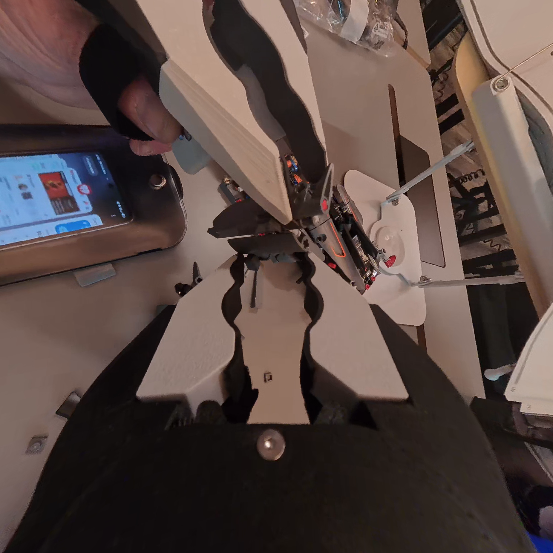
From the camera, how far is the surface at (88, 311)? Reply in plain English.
From where the picture was taken, the surface at (88, 311) is about 17.7 centimeters away.
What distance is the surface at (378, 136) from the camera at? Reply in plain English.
Relative to the camera, the surface at (378, 136) sits at a depth of 43.2 centimeters.
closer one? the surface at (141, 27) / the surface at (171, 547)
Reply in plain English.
Between the surface at (141, 27) and the surface at (171, 547), the one that comes first in depth is the surface at (171, 547).
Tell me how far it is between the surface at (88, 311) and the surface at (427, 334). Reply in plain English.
From the surface at (88, 311) to the surface at (427, 334) it is 43.1 centimeters.
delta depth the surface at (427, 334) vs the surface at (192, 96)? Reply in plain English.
From the viewpoint, the surface at (427, 334) is farther than the surface at (192, 96) by approximately 30.0 centimeters.
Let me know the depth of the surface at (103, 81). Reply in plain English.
The picture puts the surface at (103, 81) at a depth of 9.3 centimeters.
